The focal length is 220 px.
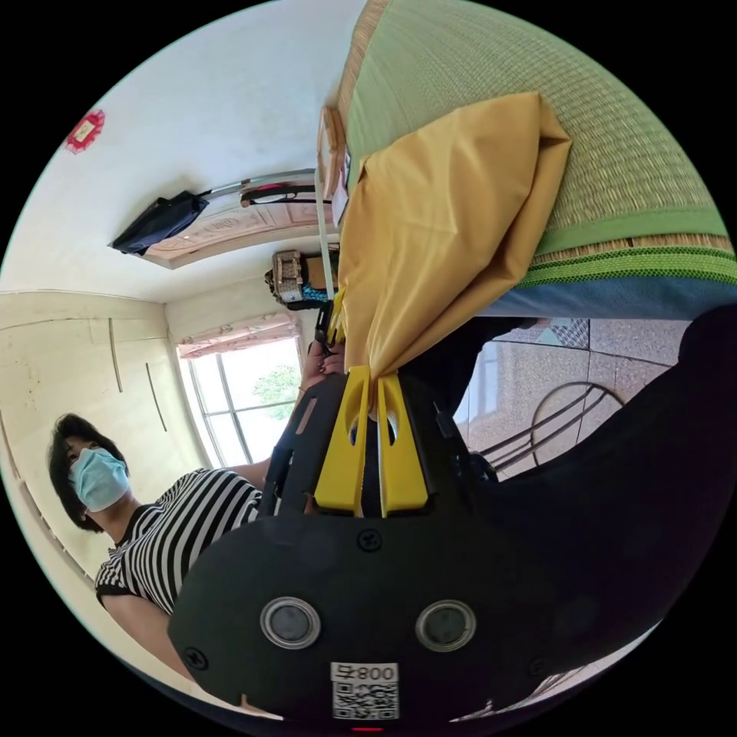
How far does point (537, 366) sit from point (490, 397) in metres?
0.341

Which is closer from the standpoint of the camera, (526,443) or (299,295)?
(526,443)

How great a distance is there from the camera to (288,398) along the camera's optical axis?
3.477 m

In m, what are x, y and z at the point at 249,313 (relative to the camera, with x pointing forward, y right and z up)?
(2.901, -1.860, 0.910)

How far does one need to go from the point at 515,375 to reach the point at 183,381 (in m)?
4.343

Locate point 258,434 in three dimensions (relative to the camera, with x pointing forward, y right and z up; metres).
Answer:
(3.567, -2.084, -1.108)

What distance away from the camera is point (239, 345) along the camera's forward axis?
2.906m

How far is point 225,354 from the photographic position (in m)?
3.082

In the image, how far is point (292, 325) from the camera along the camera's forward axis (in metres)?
3.001

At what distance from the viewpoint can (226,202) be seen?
101.1 cm

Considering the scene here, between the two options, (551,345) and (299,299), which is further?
(299,299)

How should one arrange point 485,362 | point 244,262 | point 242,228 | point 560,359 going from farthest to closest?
point 244,262, point 242,228, point 485,362, point 560,359

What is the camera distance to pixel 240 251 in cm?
190.4

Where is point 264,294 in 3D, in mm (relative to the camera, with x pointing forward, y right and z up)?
(2858, -1595, 1175)

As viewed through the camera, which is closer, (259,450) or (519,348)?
(519,348)

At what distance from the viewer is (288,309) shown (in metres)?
2.957

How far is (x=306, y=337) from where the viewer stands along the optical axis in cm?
310.3

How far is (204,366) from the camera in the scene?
3.071 m

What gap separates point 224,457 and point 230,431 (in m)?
0.661

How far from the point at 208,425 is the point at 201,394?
585 mm

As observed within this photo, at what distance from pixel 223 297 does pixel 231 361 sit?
1032 millimetres

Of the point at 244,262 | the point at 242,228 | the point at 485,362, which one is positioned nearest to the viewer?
the point at 485,362

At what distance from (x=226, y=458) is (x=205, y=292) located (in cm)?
306.4
